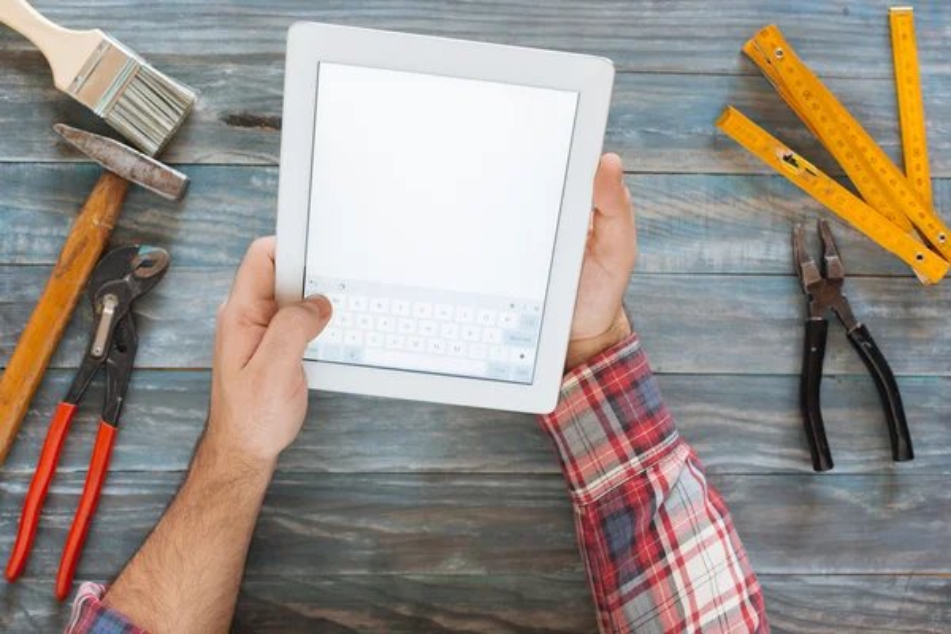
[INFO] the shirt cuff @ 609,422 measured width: 9.0 cm.
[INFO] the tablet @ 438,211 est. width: 19.9 cm.
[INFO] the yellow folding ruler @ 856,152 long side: 23.5 cm.
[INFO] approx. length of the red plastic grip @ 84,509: 13.6 cm.
